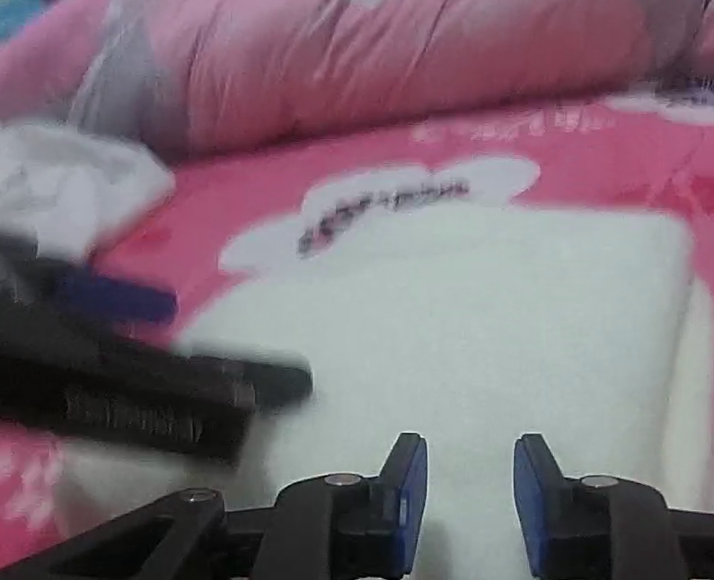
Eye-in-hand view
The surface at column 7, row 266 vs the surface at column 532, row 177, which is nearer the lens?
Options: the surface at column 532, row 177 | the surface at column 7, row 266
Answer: the surface at column 7, row 266
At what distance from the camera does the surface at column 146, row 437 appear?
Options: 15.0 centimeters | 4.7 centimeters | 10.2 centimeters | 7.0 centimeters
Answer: 15.0 centimeters
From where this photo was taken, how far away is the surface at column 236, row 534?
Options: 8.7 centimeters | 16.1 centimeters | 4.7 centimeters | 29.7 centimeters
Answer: 8.7 centimeters
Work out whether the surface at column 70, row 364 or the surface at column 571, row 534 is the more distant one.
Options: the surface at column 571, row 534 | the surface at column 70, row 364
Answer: the surface at column 70, row 364
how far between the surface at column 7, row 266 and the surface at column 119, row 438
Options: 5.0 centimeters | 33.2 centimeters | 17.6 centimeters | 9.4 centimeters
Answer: 9.4 centimeters
